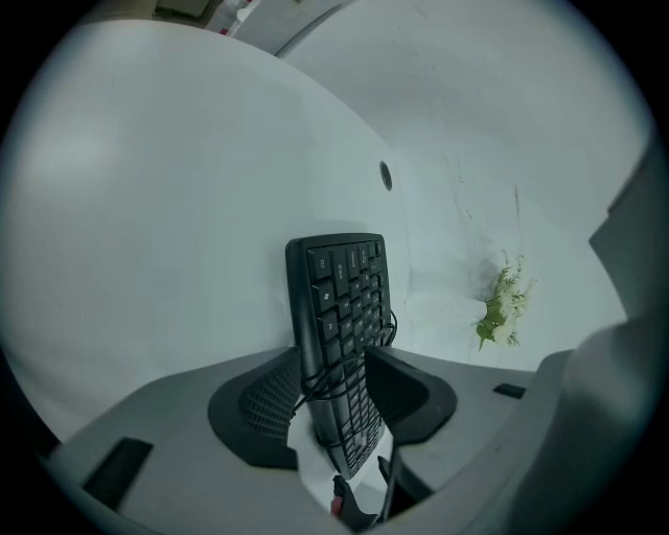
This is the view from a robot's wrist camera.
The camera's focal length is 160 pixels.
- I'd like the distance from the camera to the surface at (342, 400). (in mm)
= 121
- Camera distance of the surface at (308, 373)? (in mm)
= 119
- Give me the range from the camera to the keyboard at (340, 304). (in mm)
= 129
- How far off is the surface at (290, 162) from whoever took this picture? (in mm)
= 130
